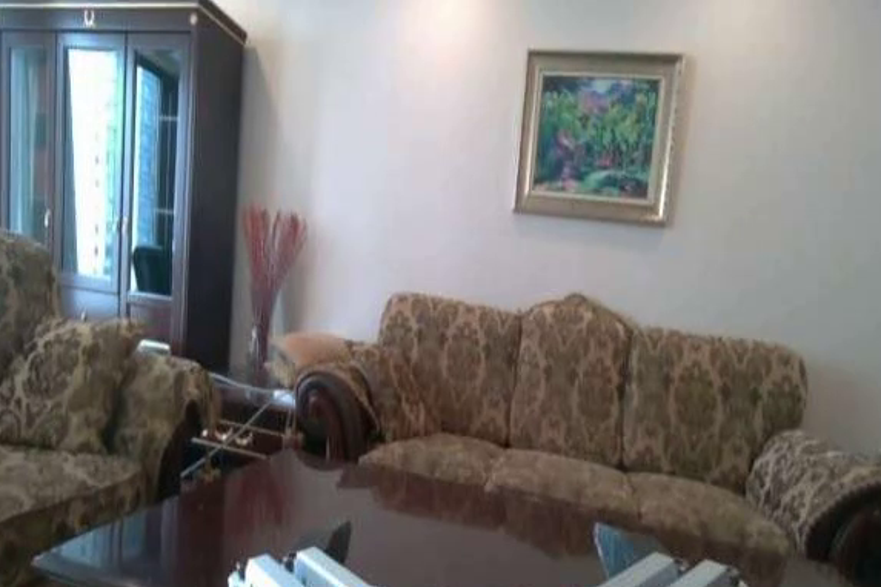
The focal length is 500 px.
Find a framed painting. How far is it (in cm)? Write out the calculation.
Position in the image: (597, 135)
Opposite edges: (522, 127), (674, 140)
Span in the image = √((674 − 522)² + (140 − 127)²) = 153 px
Physical span ≈ 76.9 cm
Distance = focal length × physical span ÷ span in the image = 500 × 76.9 ÷ 153 = 251.3 cm
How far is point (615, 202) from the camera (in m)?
2.601
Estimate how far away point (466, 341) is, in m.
2.520
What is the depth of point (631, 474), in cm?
219.8
